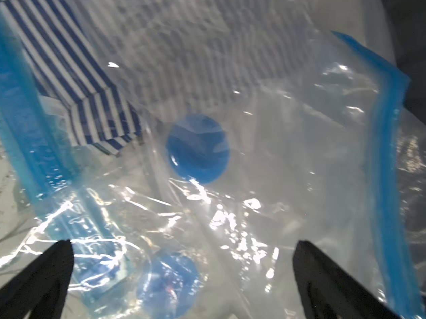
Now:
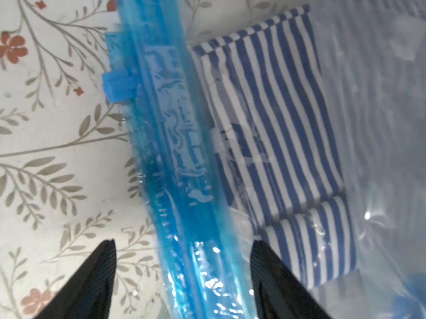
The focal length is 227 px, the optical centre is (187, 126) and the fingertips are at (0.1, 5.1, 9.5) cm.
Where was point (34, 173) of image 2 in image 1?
out of view
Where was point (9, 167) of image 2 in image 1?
out of view
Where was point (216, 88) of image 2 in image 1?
[16, 21]
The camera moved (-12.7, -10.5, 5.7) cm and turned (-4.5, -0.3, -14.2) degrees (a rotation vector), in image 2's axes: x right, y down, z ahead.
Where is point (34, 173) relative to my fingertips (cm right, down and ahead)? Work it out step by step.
Match in image 1: out of view, so can't triangulate
Depth by eye ≈ 10.9 cm
Right of the camera ≈ -7.3 cm
Down from the camera ≈ 2.1 cm
From the fingertips = (right, down, depth) - fingertips = (-7.3, 2.1, 10.9) - (0.1, 5.1, 9.5) = (-7.4, -3.0, 1.4) cm
If I closed now, would that point be between the fingertips? no
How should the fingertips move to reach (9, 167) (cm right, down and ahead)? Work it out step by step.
Match in image 1: out of view, so can't triangulate
Depth by eye ≈ 10.6 cm
Right of the camera = (x - centre x) × depth / focal length = (9 - 187) × 10.6 / 227 = -8.3 cm
Down from the camera = (y - centre y) × depth / focal length = (167 - 126) × 10.6 / 227 = 1.9 cm
From the fingertips = (right, down, depth) - fingertips = (-8.3, 1.9, 10.6) - (0.1, 5.1, 9.5) = (-8.4, -3.2, 1.1) cm
If I closed now, would that point be between the fingertips? no
